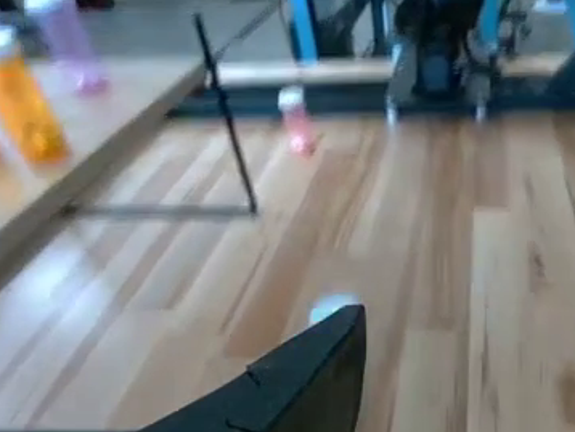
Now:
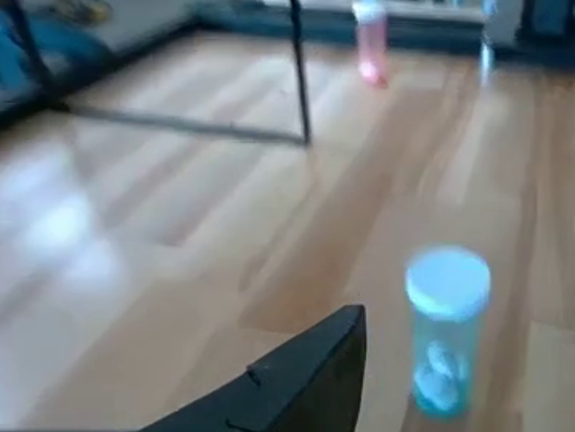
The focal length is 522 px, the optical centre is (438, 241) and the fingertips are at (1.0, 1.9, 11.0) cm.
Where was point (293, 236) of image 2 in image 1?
[252, 290]
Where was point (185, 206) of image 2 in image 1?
[174, 278]
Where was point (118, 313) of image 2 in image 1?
[142, 364]
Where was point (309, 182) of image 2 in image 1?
[260, 246]
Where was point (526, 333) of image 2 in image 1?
[403, 340]
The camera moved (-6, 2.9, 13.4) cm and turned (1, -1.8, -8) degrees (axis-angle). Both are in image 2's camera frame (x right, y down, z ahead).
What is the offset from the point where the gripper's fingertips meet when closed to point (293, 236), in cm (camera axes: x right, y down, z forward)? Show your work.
Match in image 1: (252, 290)
Lens distortion: small
With the camera's turn undone = (252, 290) rotated by (-1, 1.8, 8) degrees = (264, 274)
Disparity in y = 274 - 236 = 38 px
Pixels from centre = 274 - 241 = 33 px
Depth = (focal length × move down - pixels from centre × move ahead) / disparity = (522 × 2.9 - 33 × 13.4) / 38 = (1513.8 - 442.2) / 38 = 1071.6 / 38 = 28.2 cm
Right of the camera = (x - centre x) × depth / focal length = (293 - 438) × 28.2 / 522 = -7.8 cm
Down from the camera = (y - centre y) × depth / focal length = (236 - 241) × 28.2 / 522 = -0.3 cm
From the fingertips = (right, down, depth) - fingertips = (-7.8, -0.3, 28.2) - (1.0, 1.9, 11.0) = (-8.8, -2.2, 17.2) cm
Between the fingers? no
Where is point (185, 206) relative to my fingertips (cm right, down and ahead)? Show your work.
Match in image 1: (174, 278)
Lens distortion: small
With the camera's turn undone = (174, 278) rotated by (-1, 1.8, 8) degrees = (191, 251)
Disparity in y = 251 - 206 = 45 px
Pixels from centre = 251 - 241 = 10 px
Depth = (focal length × move down - pixels from centre × move ahead) / disparity = (522 × 2.9 - 10 × 13.4) / 45 = (1513.8 - 134) / 45 = 1379.8 / 45 = 30.7 cm
Right of the camera = (x - centre x) × depth / focal length = (185 - 438) × 30.7 / 522 = -14.9 cm
Down from the camera = (y - centre y) × depth / focal length = (206 - 241) × 30.7 / 522 = -2.1 cm
From the fingertips = (right, down, depth) - fingertips = (-14.9, -2.1, 30.7) - (1.0, 1.9, 11.0) = (-15.9, -4.0, 19.7) cm
Between the fingers? no
